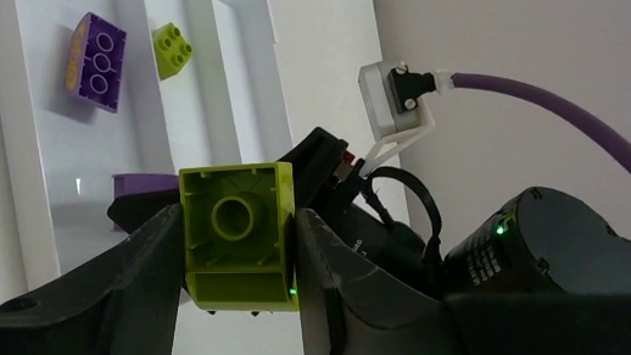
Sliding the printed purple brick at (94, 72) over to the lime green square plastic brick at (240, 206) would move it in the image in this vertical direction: down.
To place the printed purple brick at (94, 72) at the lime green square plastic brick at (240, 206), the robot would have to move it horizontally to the right in the image.
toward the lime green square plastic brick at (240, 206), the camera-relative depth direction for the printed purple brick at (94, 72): closer
